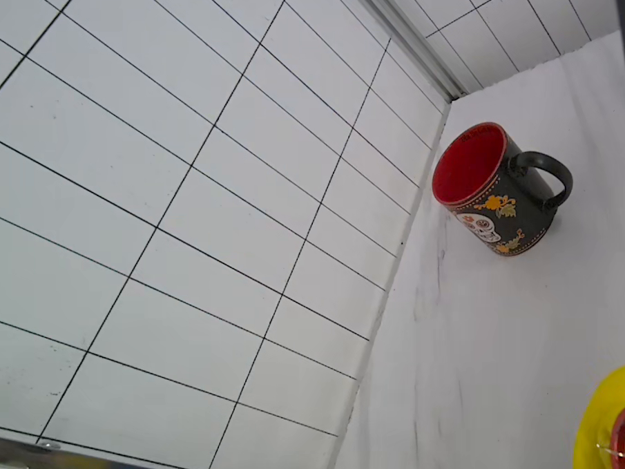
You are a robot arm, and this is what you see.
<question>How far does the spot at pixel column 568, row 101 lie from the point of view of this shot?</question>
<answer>537 mm</answer>
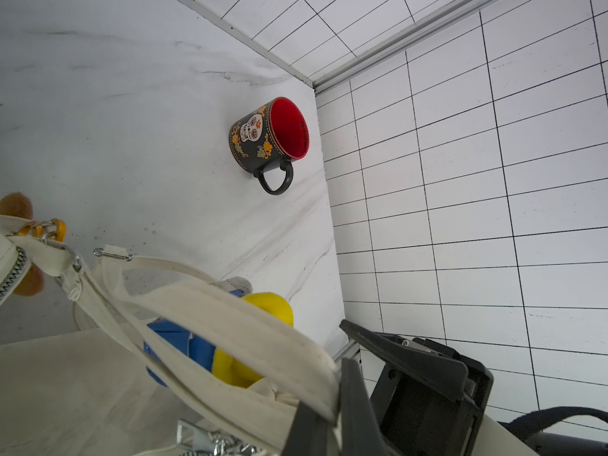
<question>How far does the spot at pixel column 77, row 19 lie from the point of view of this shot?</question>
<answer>336 mm</answer>
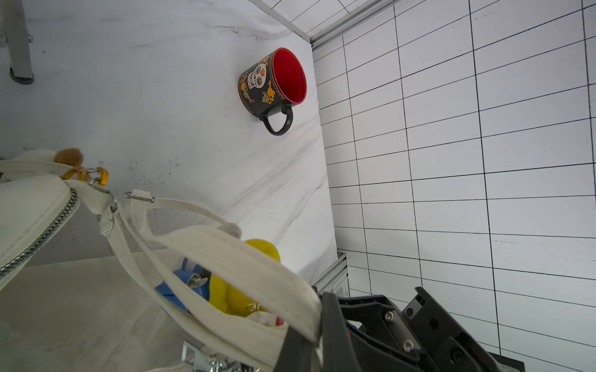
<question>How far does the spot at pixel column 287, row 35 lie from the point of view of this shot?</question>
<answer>604 mm</answer>
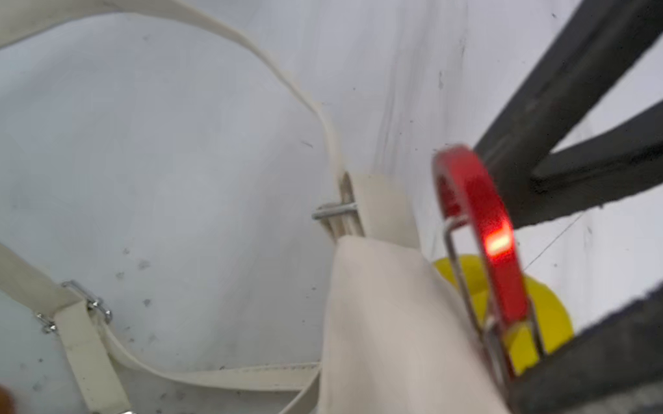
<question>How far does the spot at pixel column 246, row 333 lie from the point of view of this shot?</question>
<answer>222 mm</answer>
